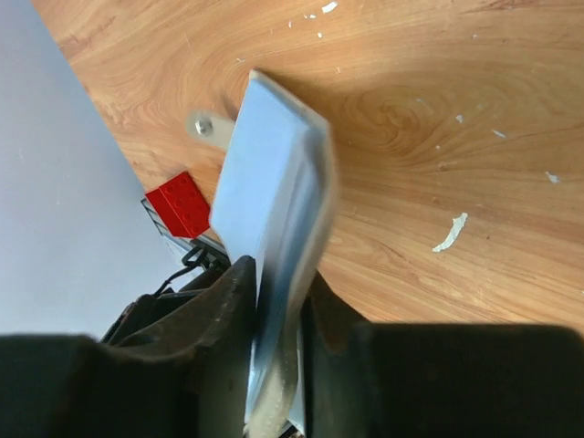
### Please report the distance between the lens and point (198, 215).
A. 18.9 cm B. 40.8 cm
B. 40.8 cm

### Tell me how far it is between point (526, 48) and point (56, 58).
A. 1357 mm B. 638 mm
B. 638 mm

